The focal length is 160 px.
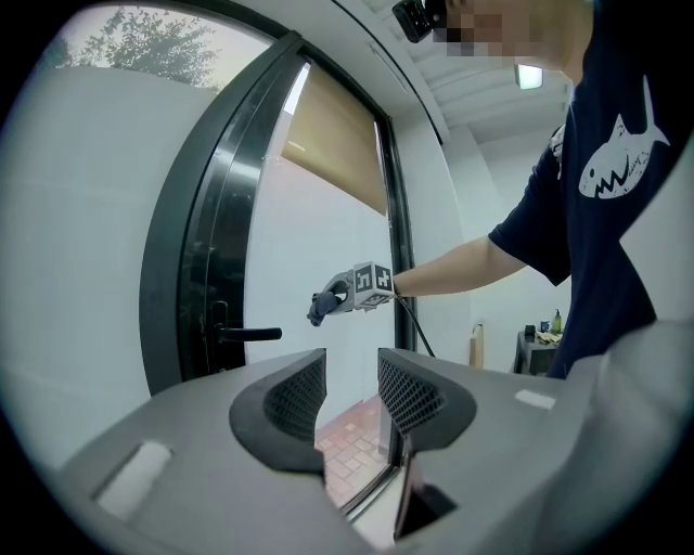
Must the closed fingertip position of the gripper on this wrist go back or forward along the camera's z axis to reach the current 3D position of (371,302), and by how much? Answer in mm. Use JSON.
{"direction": "forward", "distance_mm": 226}

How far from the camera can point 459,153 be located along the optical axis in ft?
3.536

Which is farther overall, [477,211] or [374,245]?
[477,211]

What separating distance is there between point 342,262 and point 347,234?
4.44 inches

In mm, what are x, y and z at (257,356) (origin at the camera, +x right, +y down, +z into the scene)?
(-206, 181, 322)

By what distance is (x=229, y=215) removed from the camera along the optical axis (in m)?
0.289

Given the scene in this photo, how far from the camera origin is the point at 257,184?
34.9 centimetres

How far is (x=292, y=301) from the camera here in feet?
1.338

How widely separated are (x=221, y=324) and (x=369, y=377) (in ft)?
1.889

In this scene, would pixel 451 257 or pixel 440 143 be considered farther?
pixel 440 143

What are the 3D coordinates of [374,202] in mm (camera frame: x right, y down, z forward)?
(123, -351, 730)

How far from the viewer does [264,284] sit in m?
0.358

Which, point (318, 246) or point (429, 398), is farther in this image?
point (318, 246)

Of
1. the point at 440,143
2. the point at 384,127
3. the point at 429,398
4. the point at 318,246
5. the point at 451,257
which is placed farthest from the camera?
the point at 440,143

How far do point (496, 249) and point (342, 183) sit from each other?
1.769ft

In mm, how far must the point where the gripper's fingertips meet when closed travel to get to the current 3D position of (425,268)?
302

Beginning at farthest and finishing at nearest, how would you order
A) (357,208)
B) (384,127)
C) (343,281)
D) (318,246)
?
(384,127) → (357,208) → (318,246) → (343,281)

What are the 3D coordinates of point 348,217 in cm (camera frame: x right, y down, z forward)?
(0.0, -22.3, 59.8)

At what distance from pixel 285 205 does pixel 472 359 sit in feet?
3.506

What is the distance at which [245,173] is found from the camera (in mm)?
313

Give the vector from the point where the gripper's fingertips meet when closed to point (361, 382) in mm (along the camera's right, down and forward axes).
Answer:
(42, 360, 461)

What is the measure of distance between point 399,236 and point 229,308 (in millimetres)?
843

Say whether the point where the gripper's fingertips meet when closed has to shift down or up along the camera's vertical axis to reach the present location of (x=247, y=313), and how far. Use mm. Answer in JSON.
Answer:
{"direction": "down", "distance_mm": 29}

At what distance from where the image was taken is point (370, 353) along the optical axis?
2.065 feet

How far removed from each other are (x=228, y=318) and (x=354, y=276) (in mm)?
276

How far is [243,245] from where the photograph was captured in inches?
12.47

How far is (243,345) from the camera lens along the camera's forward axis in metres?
0.294
